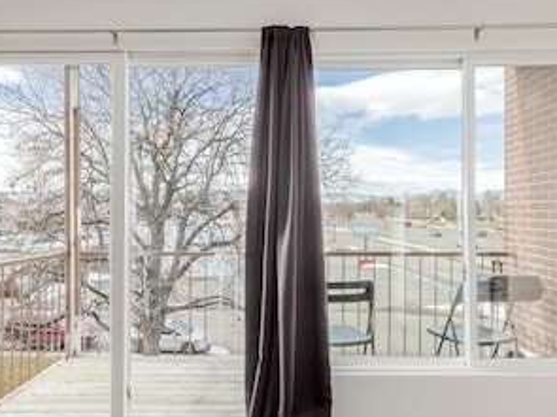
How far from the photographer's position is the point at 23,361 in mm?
3145

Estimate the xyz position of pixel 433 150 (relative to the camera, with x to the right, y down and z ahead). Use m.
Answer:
(0.84, -0.32, 3.17)

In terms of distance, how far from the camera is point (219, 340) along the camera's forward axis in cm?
317

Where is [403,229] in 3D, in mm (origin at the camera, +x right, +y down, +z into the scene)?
(682, 115, 3178)

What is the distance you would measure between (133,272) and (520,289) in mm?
2105

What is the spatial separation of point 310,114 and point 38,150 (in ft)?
4.92

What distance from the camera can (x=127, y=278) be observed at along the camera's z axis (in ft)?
9.96

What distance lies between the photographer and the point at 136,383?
313 cm

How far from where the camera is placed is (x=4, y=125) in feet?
10.2

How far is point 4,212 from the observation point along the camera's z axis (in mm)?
3084

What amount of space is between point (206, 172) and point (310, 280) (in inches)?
32.6

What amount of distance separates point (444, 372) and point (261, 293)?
3.46 feet

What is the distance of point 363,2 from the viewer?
3038 millimetres

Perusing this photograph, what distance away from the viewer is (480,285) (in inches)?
124

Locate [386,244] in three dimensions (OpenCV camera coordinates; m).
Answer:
(0.59, 0.20, 3.17)

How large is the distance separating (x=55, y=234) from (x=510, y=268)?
2.48 m

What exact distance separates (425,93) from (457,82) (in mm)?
184

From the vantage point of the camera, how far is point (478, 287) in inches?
124
